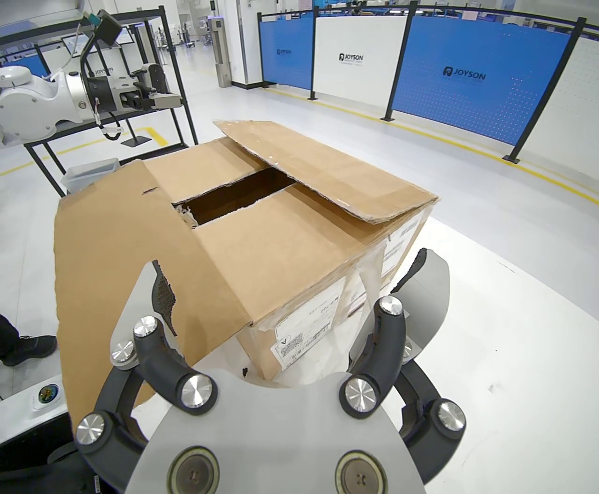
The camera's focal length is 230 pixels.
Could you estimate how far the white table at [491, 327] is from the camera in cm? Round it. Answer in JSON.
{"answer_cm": 29}

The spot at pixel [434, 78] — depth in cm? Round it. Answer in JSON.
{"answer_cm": 227}

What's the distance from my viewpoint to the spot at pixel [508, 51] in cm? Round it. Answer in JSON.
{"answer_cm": 167}

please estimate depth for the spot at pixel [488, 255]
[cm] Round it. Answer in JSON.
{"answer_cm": 38}

